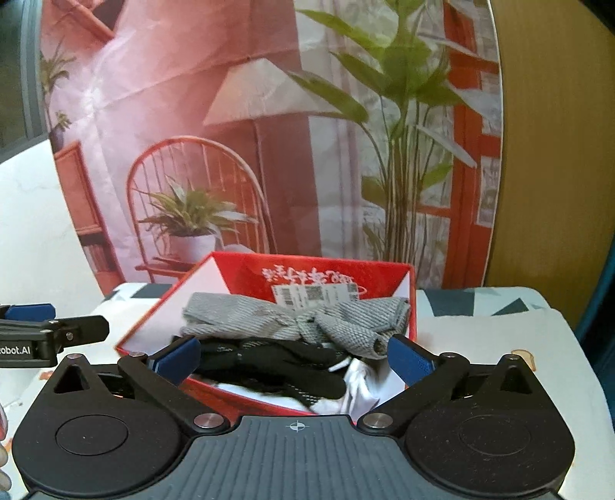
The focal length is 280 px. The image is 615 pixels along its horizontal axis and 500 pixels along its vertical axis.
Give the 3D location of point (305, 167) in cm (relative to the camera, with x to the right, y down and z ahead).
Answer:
(2.2, -20.3, 55.5)

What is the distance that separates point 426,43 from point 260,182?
45.1 cm

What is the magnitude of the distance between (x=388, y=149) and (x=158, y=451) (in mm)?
563

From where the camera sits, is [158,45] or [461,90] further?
[158,45]

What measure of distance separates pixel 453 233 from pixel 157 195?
709 mm

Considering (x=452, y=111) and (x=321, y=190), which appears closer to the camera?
(x=452, y=111)

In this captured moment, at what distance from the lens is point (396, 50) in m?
0.385

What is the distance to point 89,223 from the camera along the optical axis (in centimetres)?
76.4

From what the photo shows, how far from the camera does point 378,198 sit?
1.820 feet

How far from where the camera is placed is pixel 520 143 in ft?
1.266

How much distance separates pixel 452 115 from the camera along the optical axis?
1.393 ft

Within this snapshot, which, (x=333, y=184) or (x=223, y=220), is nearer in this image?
(x=333, y=184)

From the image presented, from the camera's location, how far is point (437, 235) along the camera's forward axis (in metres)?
0.554

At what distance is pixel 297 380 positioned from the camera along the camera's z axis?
0.263m

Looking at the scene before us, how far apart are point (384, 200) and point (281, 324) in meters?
0.352

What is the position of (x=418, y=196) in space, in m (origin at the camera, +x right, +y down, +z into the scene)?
(0.249, -0.146, 0.527)

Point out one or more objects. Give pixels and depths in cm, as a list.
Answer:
- pale patterned cover (492, 335): 37.4 cm
- black garment (269, 365): 28.1 cm
- barcode label (315, 294): 41.5 cm

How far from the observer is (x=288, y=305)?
0.443m
